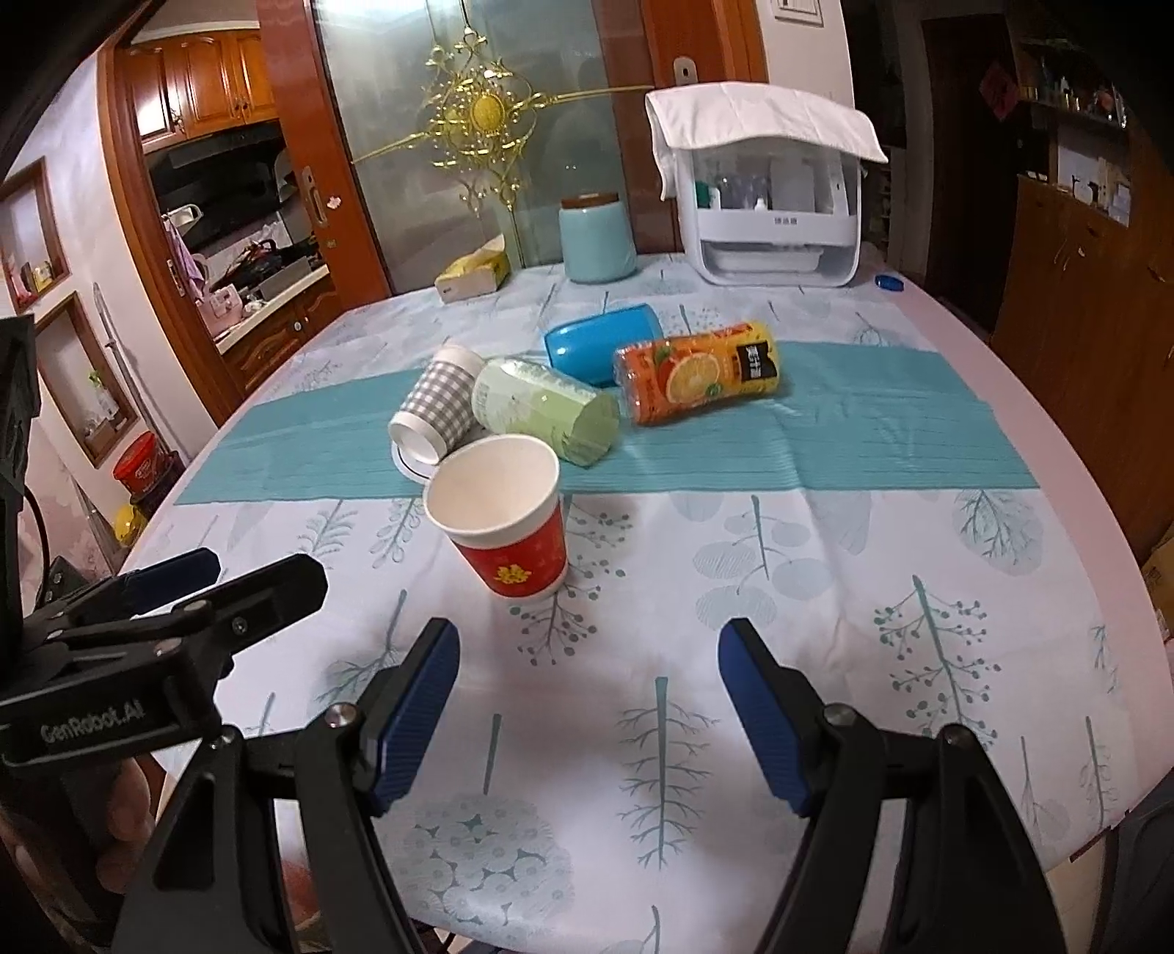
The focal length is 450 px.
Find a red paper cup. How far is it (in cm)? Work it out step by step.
Location: (491, 494)
Opposite edges: (487, 437), (500, 594)
Size in the image = √((500 - 487)² + (594 - 437)²) = 158 px
Physical size ≈ 8.7 cm
Depth = focal length × physical size / size in the image = 450 × 8.7 / 158 = 24.8 cm
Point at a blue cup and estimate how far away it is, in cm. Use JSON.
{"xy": [580, 349], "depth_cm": 37.2}
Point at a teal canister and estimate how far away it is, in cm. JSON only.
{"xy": [593, 223], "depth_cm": 55.0}
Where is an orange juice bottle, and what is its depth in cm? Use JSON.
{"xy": [670, 376], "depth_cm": 31.7}
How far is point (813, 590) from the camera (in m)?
0.23
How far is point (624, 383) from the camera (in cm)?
34.0
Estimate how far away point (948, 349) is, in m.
0.39
